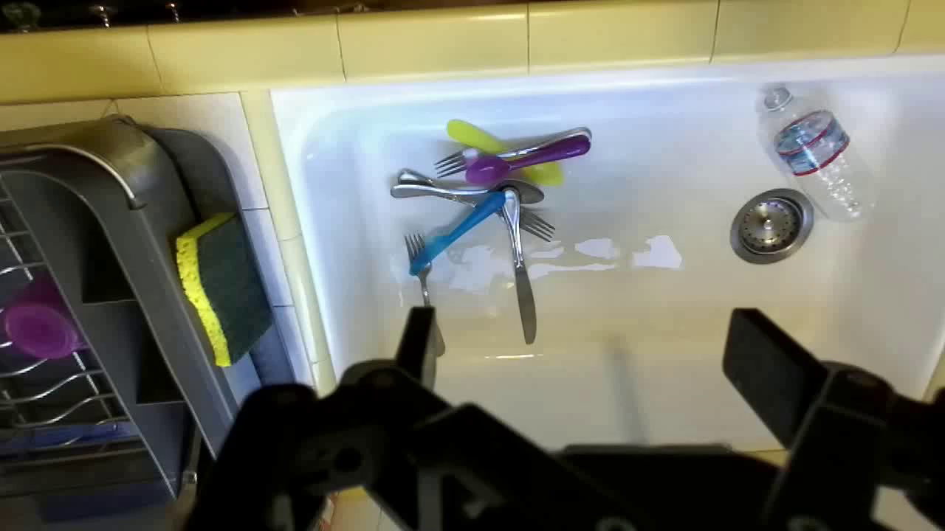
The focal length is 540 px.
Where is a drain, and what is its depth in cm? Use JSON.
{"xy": [770, 224], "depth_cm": 71.9}
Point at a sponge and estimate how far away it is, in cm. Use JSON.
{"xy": [225, 287], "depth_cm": 47.4}
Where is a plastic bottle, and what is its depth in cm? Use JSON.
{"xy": [819, 155], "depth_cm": 64.0}
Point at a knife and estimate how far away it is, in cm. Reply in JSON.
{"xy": [524, 295], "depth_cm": 76.8}
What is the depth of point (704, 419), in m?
0.743
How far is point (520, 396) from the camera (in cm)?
77.1
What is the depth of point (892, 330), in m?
0.704
